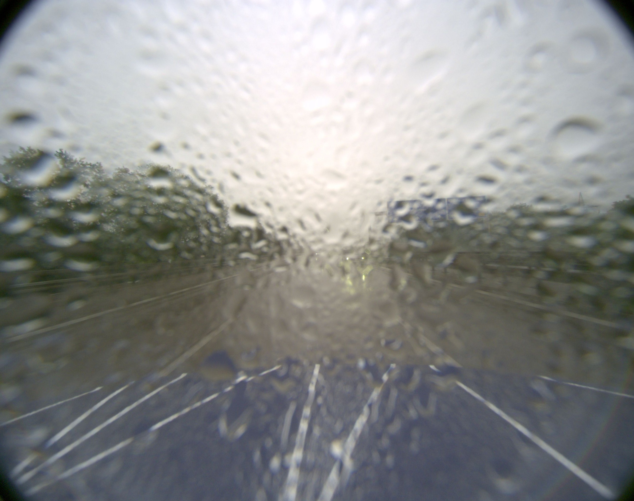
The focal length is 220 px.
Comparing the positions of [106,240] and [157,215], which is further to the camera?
[106,240]

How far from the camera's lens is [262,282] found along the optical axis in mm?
12413

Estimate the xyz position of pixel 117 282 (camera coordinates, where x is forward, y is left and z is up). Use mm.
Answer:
(10692, 9651, -1421)

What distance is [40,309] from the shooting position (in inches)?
290

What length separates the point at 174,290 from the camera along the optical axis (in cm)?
1087

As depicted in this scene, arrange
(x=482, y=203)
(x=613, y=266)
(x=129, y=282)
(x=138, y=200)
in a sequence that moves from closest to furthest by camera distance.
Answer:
(x=613, y=266), (x=129, y=282), (x=138, y=200), (x=482, y=203)

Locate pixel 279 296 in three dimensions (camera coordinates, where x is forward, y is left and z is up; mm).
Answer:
(8222, 1414, -1591)

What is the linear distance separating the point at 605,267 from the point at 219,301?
10547 millimetres

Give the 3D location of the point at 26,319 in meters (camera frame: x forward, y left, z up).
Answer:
(6.30, 8.27, -1.89)

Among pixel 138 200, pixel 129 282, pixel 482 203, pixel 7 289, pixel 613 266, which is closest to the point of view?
pixel 613 266

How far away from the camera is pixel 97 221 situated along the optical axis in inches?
1663

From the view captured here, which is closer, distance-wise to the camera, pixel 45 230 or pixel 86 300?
pixel 86 300

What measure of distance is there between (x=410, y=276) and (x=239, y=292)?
9.46 m

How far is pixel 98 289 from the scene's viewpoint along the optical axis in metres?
11.0

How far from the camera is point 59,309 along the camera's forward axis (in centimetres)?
739

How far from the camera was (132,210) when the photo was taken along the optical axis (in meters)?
26.6

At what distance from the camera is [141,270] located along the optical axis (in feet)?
44.9

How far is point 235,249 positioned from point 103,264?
2546cm

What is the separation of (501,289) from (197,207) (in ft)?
115

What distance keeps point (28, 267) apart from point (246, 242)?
3698cm

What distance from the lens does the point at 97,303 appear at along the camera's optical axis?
8118mm

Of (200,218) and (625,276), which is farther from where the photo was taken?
(200,218)

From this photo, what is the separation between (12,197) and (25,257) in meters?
10.2
